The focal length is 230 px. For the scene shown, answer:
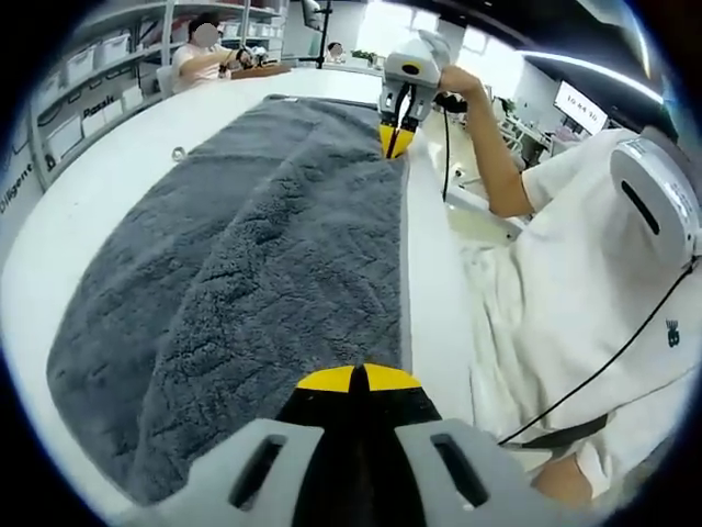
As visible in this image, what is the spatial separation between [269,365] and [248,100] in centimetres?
66.5

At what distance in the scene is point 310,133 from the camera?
307mm

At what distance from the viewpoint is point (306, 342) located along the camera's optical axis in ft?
0.425

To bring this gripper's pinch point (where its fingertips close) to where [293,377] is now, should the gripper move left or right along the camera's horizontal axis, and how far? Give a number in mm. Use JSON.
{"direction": "left", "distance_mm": 32}

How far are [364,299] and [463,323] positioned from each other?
0.262 feet

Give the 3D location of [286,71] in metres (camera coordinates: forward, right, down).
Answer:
(1.032, -0.427, -1.192)

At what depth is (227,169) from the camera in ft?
0.738

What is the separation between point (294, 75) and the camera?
925 millimetres

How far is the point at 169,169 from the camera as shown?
226 mm

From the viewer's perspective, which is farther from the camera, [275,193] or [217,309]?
[275,193]

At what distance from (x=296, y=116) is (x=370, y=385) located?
441mm

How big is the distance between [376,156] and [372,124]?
140 millimetres

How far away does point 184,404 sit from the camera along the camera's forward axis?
8.6 cm

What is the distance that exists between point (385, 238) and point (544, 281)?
218 mm

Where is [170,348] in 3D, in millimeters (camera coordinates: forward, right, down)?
(101, -114, 53)

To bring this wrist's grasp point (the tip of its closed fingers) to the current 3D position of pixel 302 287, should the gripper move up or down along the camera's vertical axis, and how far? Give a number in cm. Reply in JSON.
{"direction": "up", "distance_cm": 3.5}

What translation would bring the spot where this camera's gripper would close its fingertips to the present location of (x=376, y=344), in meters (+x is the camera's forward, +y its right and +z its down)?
(0.013, 0.016, 0.000)

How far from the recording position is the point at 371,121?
0.392 metres

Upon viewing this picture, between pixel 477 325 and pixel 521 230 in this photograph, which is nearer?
pixel 477 325

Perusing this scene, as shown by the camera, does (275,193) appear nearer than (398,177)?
Yes

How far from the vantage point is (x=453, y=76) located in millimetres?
252

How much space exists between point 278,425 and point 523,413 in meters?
0.282

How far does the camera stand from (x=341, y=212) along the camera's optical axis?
206 mm

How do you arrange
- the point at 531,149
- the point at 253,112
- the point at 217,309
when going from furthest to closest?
the point at 531,149, the point at 253,112, the point at 217,309

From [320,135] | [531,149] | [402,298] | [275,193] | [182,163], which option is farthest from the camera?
[531,149]

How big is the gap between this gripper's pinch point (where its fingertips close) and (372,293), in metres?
0.049

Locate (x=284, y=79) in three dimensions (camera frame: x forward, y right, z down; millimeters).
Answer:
(784, -326, -847)
